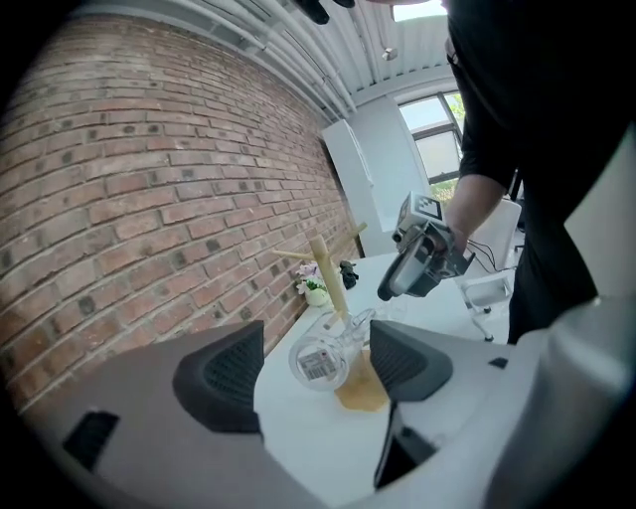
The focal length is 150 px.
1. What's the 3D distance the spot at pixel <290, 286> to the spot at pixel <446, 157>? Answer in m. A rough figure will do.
~3.22 metres
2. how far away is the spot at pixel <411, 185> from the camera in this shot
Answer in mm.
~2100 millimetres
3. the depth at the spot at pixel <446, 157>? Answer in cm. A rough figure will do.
~189 centimetres
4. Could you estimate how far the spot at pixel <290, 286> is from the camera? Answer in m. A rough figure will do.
~0.64 metres
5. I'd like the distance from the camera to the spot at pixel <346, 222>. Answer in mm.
~1468 millimetres
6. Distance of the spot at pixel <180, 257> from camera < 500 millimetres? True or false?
true
